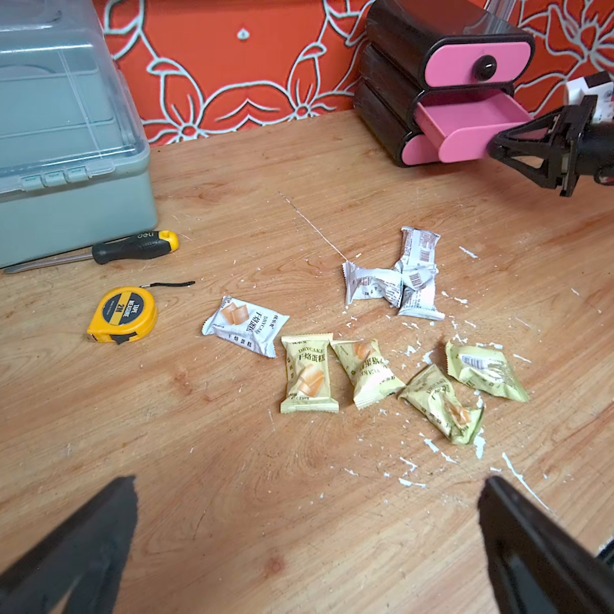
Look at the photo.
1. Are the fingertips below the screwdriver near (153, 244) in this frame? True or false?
True.
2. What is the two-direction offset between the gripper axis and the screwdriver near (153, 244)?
It's 18.2 centimetres left and 4.7 centimetres down.
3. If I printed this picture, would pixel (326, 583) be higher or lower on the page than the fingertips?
In the picture, pixel (326, 583) appears lower than the fingertips.
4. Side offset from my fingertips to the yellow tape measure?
Estimate: 18.2 centimetres left.
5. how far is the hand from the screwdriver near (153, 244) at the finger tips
The screwdriver is 38.7 centimetres away.
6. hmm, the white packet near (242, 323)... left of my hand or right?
Left.
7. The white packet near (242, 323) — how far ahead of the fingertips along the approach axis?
Around 25.1 centimetres to go.
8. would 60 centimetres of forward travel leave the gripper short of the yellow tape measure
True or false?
False
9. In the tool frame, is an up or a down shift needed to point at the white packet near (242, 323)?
Shift down.
